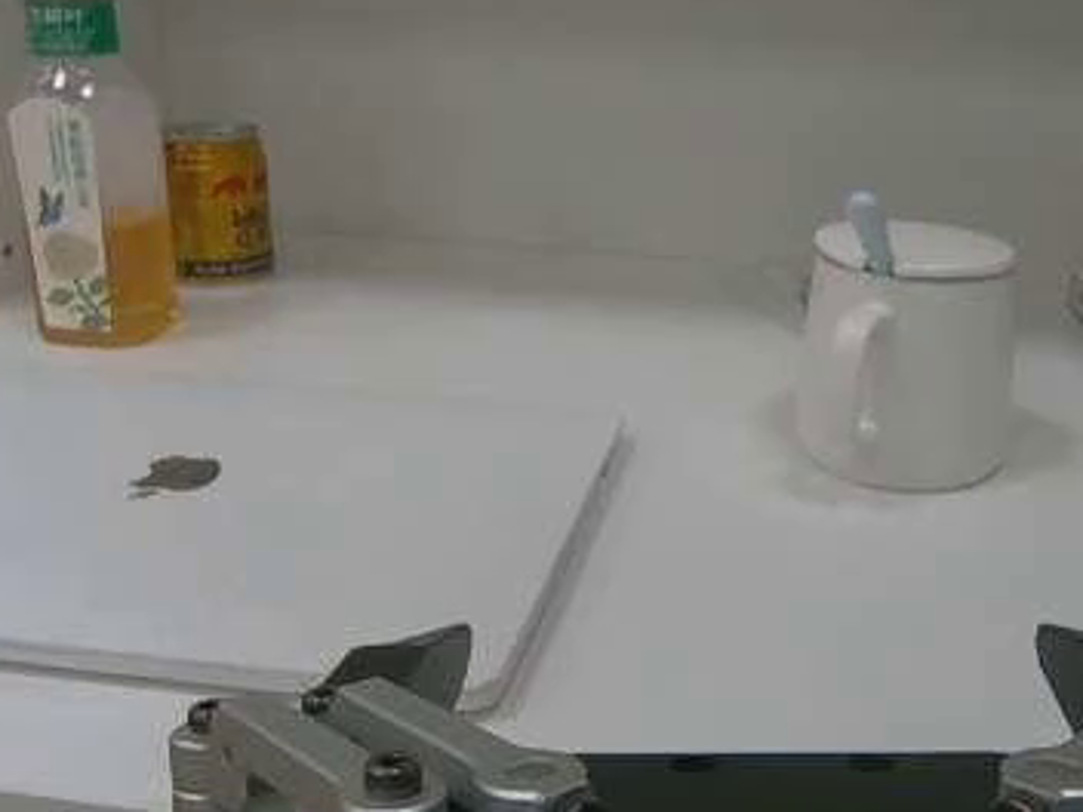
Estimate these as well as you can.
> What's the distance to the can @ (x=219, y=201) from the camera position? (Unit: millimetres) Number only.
705
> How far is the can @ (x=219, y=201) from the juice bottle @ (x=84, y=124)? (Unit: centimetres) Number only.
13
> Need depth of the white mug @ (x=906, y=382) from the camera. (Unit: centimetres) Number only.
48
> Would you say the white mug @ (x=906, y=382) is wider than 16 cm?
no
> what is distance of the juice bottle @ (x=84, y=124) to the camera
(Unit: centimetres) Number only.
58
